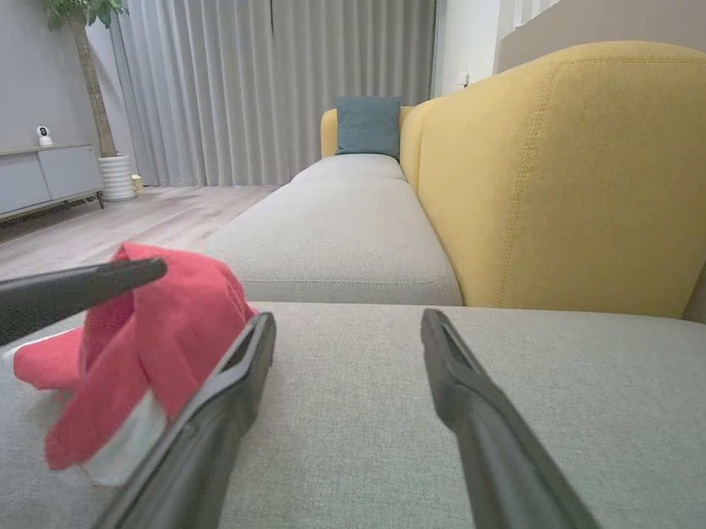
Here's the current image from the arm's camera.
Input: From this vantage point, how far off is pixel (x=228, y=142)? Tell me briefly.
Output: It's about 3.69 metres away.
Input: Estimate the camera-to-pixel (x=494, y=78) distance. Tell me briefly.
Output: Roughly 0.72 metres.
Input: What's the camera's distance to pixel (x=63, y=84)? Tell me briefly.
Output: Maybe 2.86 metres.
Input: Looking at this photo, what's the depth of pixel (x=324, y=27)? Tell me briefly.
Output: It's 3.35 metres away.
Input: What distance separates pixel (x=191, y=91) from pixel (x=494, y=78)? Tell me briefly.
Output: Close to 3.60 metres.
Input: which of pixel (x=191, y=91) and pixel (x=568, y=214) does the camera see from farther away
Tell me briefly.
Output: I think pixel (x=191, y=91).
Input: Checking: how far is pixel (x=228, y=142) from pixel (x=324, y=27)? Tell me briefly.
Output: Straight line: 1.38 metres.
